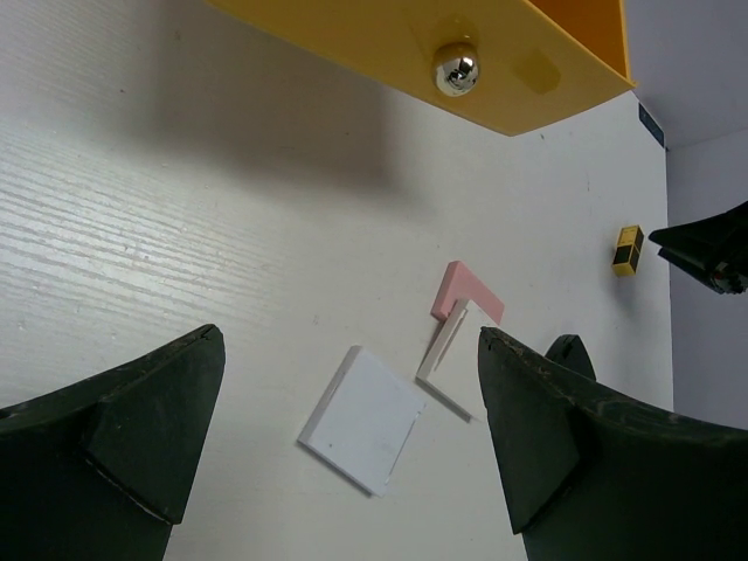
In the pointing direction, the distance still to close between the jaws and the round metal knob at (456, 61) is 12.5 cm.
In the pointing direction, the distance still to close between the jaws and the white square at (359, 426) is 3.9 cm.
